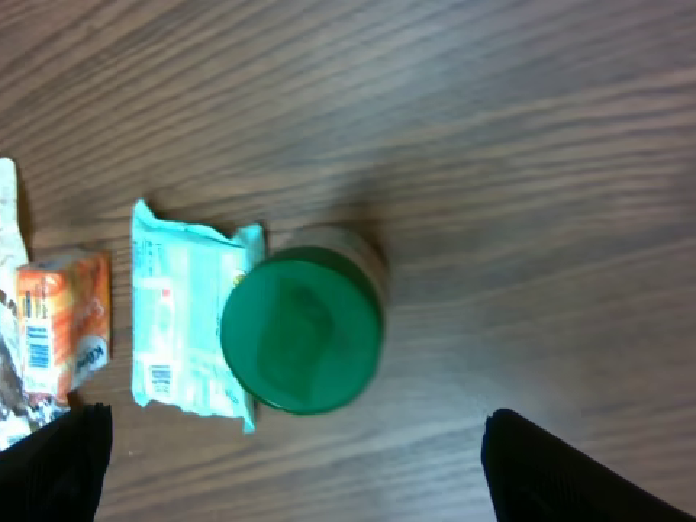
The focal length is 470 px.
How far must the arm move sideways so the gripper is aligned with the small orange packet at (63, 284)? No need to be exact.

Close to 13 centimetres to the left.

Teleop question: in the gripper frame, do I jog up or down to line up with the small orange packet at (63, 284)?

You'd move down.

